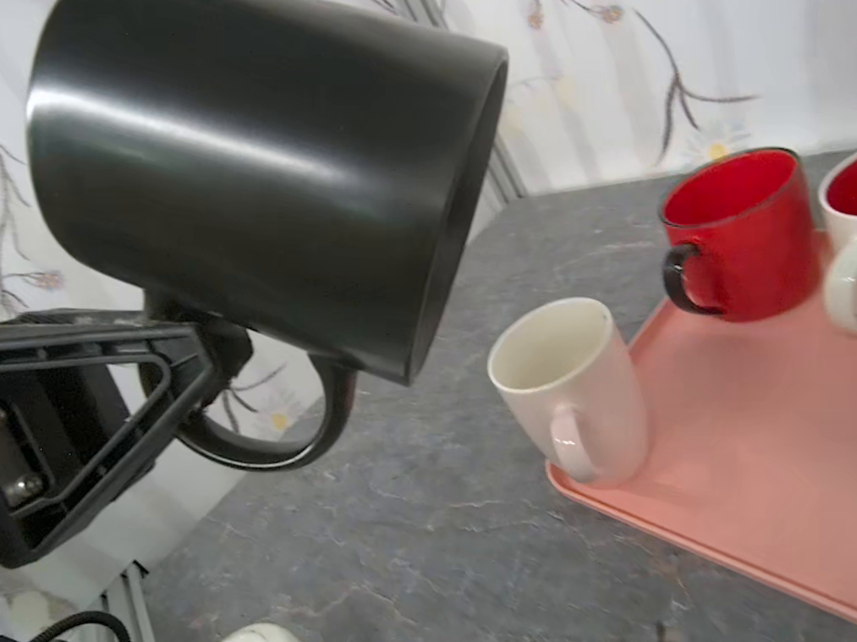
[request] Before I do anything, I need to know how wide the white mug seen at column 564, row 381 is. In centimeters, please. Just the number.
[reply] 7.2
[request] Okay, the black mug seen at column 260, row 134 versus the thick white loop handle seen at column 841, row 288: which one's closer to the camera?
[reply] black mug
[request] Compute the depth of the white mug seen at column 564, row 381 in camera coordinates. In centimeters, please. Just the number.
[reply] 32.4
